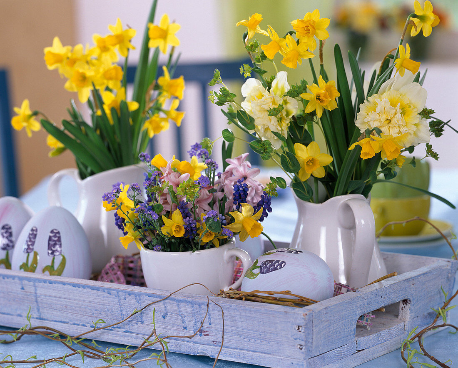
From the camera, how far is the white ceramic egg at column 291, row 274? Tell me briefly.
Maybe 863 millimeters.
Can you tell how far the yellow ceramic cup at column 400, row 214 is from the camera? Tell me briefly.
1227 millimeters from the camera.
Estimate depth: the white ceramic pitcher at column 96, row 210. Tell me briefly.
Its depth is about 1081 millimeters.
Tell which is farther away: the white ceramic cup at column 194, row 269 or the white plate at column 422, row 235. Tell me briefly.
My answer is the white plate.
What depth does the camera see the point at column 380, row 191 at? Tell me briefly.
It's 1249 millimeters away.
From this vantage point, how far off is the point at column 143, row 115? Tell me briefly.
1134 millimeters, roughly.
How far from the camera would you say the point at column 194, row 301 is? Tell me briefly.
Around 872 millimeters.
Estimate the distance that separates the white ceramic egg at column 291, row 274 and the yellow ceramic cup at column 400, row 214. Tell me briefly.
About 411 millimeters.
